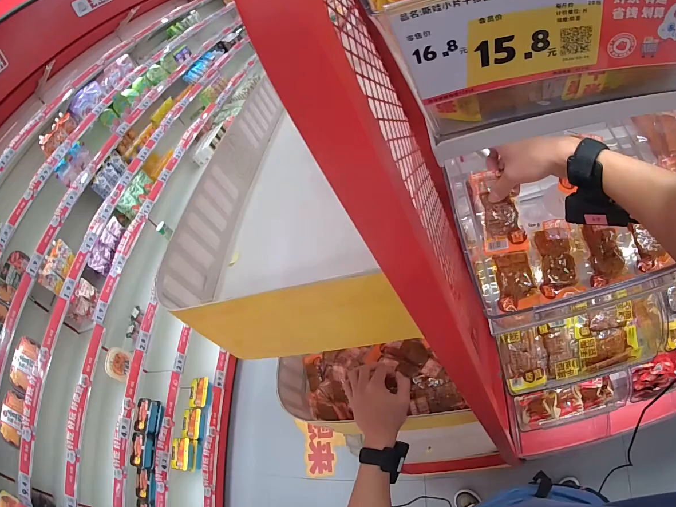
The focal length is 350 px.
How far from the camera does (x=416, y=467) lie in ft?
3.188

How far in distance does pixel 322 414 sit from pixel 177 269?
1.180 ft

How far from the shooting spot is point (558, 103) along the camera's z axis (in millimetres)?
167

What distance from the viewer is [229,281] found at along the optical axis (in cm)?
47.1

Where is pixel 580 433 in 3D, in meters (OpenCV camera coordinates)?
(0.676, 0.534, 0.740)

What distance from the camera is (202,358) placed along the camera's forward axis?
5.889ft

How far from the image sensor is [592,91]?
0.152 m

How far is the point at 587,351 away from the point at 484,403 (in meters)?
0.200

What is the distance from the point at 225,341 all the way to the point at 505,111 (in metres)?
0.332

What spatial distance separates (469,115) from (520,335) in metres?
0.390

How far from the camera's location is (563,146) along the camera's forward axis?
25.9 centimetres

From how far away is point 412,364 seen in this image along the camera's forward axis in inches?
21.11

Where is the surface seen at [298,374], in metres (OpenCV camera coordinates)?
(-0.084, 0.233, 0.658)

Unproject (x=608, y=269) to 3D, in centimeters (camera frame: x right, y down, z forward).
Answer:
(27.9, 1.7, 28.7)

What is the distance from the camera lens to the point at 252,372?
1765 millimetres

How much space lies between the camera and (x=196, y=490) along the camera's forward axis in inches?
49.70
